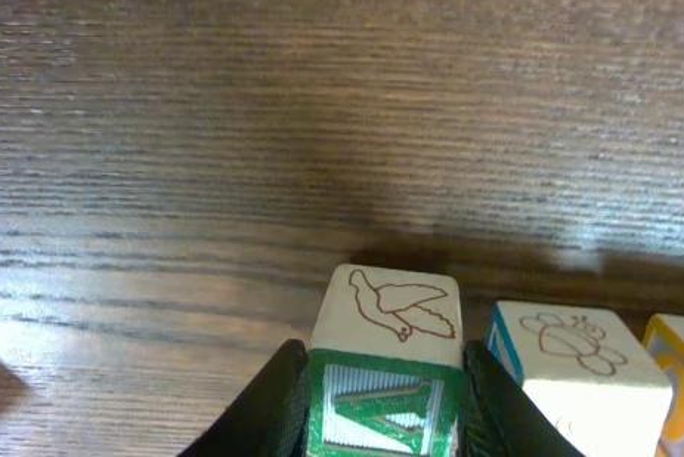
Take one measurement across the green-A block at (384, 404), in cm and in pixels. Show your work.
Actual span ~ 2.6 cm
Edge pixels: (312, 402), (457, 407)
Span in the image = sqrt((457 - 312)**2 + (407 - 402)**2) = 145 px
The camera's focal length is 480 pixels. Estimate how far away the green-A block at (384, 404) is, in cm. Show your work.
Distance from the camera = focal length * actual span / span in the image = 480 * 2.6 / 145 = 8.6 cm
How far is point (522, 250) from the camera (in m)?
0.119
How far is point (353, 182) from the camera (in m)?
0.115
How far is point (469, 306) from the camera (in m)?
0.123
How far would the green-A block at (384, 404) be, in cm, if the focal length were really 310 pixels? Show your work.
Distance from the camera = focal length * actual span / span in the image = 310 * 2.6 / 145 = 5.6 cm
